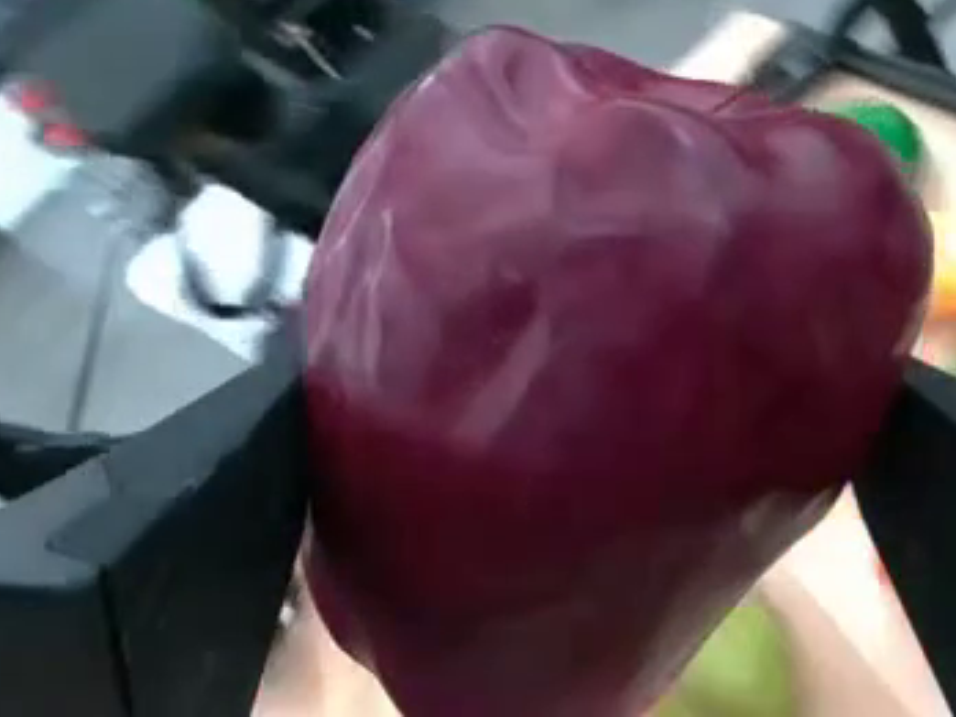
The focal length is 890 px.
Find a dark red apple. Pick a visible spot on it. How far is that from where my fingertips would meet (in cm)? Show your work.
Where the fingertips would meet: at (572, 379), depth ~ 10.9 cm
Dark red apple: at (622, 278), depth ~ 7.7 cm
Ahead = object depth - fingertip depth = 7.7 - 10.9 = -3.2 cm
Right of the fingertips ~ 0.1 cm
Down from the fingertips ~ -1.4 cm
Distance = sqrt(ahead**2 + right**2 + down**2) = sqrt((-3.2)**2 + 0.1**2 + (-1.4)**2) = 3.5 cm
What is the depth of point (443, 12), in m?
4.27
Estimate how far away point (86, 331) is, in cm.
412.8
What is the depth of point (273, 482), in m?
0.09
